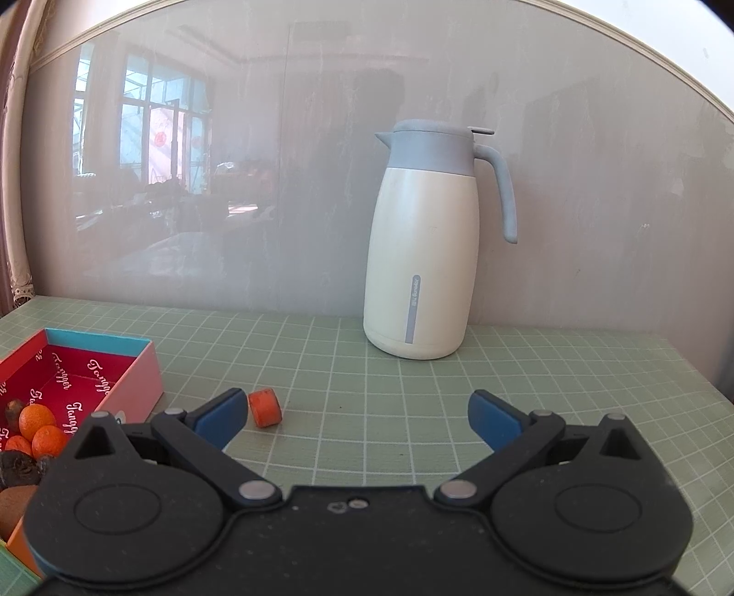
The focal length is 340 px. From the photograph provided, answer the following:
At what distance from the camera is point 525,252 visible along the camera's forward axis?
1.517 feet

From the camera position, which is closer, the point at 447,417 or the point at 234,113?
the point at 447,417

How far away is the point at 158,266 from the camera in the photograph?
19.50 inches

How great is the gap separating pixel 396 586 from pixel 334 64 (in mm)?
513

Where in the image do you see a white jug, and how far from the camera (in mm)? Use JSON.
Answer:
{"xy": [425, 257], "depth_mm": 346}

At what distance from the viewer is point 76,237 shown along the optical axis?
18.82 inches

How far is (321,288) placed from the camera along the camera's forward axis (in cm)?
50.0

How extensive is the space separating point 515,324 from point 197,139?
56.7 cm

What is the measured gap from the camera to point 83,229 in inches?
18.60

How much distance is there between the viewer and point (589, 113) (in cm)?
37.3

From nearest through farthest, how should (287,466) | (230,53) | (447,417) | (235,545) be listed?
(235,545)
(287,466)
(447,417)
(230,53)

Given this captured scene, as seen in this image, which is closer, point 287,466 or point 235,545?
point 235,545

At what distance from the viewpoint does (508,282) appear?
48.0 centimetres

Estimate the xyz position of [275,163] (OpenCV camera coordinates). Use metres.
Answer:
(-0.117, -0.207, 0.437)

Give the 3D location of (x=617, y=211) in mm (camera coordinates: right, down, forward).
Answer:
(423, -165, 425)

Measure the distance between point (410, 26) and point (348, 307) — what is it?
0.433 m

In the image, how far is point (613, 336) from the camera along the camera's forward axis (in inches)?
18.33

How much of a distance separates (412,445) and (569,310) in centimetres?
39.3
